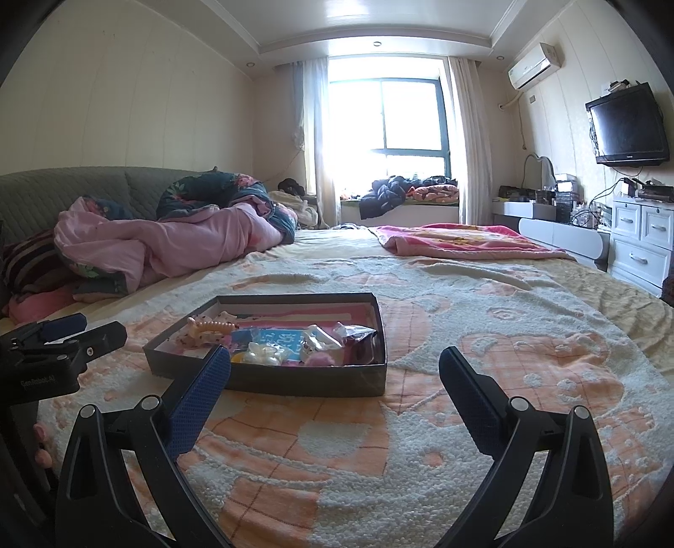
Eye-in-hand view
What depth does the camera see point 181,126 at? 1.67 m.
What's the depth to point 407,202? 2.79 m.
What's the distance from my viewpoint to point 212,420? 0.20 m.
Not the pixel distance, the real one: how far is point 181,126 from point 226,79? 1.04 m.
If you measured from the camera, would point 229,69 or point 186,312 be closer? Point 186,312.
i need the depth for point 226,79 2.11 m.
How far does the camera sit from point 527,174? 2.25 m.
